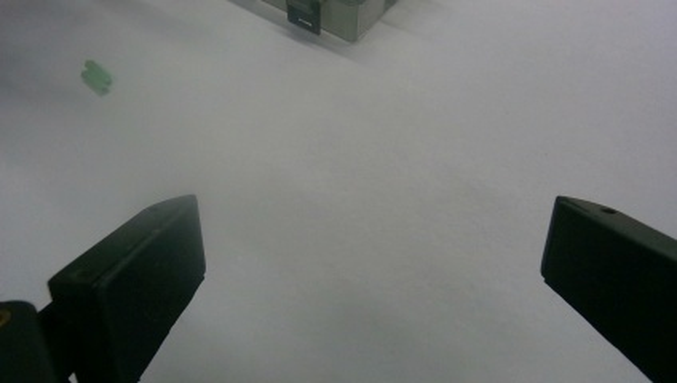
If I'm looking through this camera, how far away is the point at (211, 118)? (Unit: inches) No need to be exact. roughly 9 inches
If I'm looking through this camera, how far away is the point at (313, 232)? (Unit: inches) No need to be exact. roughly 7 inches
If I'm looking through this camera, how far away is the point at (16, 104)? (Unit: inches) No need to be exact. roughly 9 inches
If I'm looking through this camera, how far away is the point at (83, 168)? (Unit: inches) No need to be exact. roughly 8 inches
